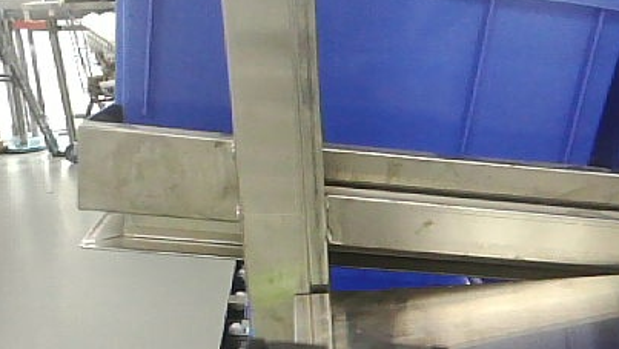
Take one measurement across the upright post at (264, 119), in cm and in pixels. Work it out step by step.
Actual size ~ 6.1 cm
Edge pixels: (232, 121), (320, 117)
Apparent size = sqrt((320 - 232)**2 + (121 - 117)**2) = 88 px
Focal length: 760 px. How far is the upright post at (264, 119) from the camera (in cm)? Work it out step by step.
Distance = focal length * actual size / apparent size = 760 * 6.1 / 88 = 52.7 cm
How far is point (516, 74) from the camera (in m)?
0.67
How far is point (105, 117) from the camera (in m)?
0.66
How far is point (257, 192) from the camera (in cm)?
54.7
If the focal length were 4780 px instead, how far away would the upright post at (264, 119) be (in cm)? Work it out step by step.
Distance = focal length * actual size / apparent size = 4780 * 6.1 / 88 = 331.3 cm
